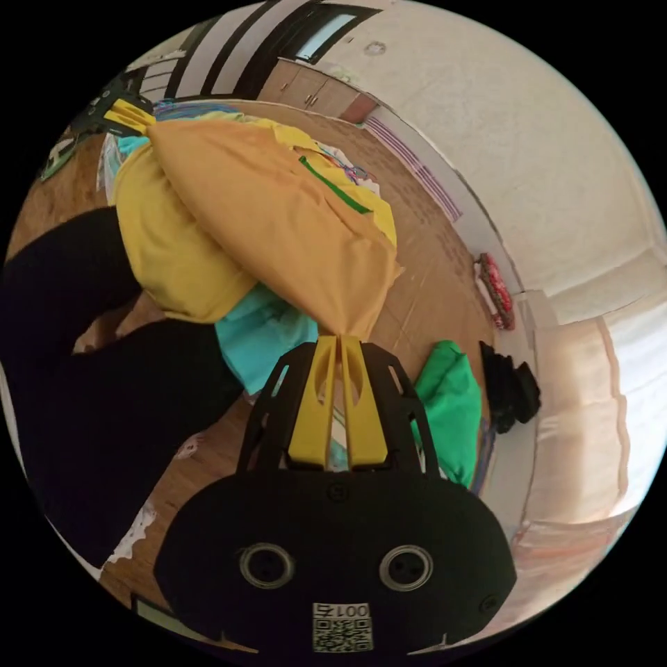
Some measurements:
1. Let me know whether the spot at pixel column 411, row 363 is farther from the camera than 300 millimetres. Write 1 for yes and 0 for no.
1
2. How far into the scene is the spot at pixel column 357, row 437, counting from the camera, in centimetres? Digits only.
6.4
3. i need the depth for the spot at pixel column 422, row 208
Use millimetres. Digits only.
996
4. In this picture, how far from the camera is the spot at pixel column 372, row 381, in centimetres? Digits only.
8.6
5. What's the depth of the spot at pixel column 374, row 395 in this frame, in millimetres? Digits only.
80
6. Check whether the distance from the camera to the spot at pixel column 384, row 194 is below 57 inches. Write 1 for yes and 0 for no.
1
